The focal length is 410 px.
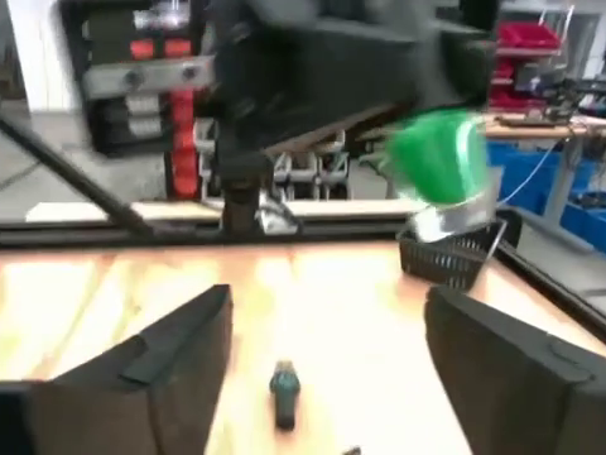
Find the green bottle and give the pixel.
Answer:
(443, 159)

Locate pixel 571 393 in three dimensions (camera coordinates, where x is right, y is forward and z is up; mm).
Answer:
(38, 59, -24)

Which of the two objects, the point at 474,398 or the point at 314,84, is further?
the point at 314,84

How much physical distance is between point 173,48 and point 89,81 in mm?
33

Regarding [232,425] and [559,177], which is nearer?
[232,425]

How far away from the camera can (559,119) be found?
2.495 metres

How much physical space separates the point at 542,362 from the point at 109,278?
0.522m

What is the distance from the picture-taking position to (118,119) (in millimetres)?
156

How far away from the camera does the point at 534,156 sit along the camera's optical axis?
303.0 cm

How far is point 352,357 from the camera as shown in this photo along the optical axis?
39.2 centimetres

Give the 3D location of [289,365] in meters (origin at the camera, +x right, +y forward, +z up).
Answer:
(-0.012, 0.359, -0.122)

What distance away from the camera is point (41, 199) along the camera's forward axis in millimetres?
2827

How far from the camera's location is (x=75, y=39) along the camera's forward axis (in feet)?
0.463

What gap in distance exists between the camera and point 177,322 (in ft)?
0.259

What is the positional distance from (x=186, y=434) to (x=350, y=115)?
0.088m

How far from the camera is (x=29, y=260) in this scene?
1.754ft

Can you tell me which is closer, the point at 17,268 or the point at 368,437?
the point at 368,437

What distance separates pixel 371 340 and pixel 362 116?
337 millimetres
